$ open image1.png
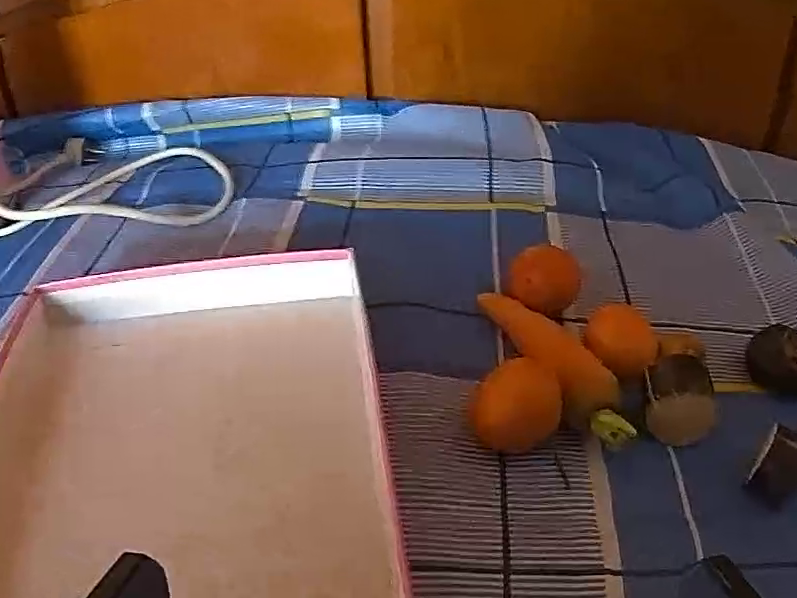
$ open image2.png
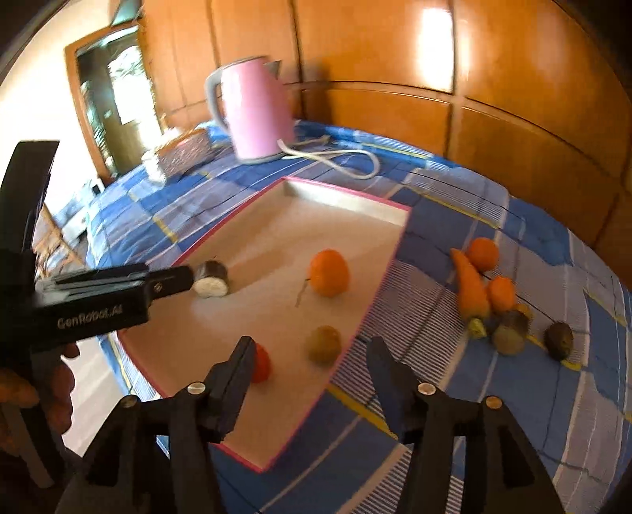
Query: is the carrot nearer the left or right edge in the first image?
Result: Right.
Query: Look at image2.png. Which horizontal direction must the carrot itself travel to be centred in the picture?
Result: Left.
